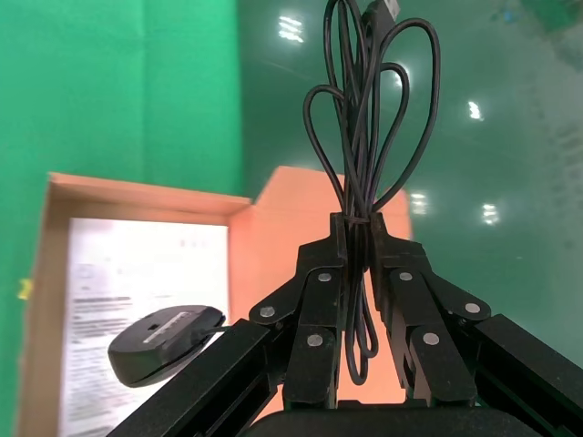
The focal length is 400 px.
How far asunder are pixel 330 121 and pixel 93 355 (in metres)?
0.417

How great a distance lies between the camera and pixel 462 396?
0.071 m

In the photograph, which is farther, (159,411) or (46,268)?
(46,268)

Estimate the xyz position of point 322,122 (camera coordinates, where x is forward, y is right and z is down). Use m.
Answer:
(0.579, 0.046, -0.140)

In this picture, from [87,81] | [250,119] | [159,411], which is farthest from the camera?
[250,119]

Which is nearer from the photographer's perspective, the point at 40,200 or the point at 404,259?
the point at 404,259

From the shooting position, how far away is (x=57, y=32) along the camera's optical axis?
402 mm

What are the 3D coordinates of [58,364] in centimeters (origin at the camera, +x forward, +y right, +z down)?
(33.9, -18.7, 11.9)

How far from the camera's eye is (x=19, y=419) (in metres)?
0.308

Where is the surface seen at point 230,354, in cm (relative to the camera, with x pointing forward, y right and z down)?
(8.8, -1.3, 3.0)

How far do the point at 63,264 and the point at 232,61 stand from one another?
306 mm

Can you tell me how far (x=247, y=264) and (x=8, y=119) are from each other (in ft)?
0.783

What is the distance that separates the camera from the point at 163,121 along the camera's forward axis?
439mm

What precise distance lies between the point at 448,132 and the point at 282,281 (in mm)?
571

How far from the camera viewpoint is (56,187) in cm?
33.6

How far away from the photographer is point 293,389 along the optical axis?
76mm

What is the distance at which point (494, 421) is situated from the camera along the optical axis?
6.2 centimetres

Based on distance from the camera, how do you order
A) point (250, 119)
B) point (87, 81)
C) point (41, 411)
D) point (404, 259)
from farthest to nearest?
point (250, 119) > point (87, 81) > point (41, 411) > point (404, 259)

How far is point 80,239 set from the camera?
367mm

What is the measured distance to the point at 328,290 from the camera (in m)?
0.107

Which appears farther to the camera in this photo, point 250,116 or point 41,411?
point 250,116

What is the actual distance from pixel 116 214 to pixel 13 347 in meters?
0.131

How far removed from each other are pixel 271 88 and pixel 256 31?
8.3cm
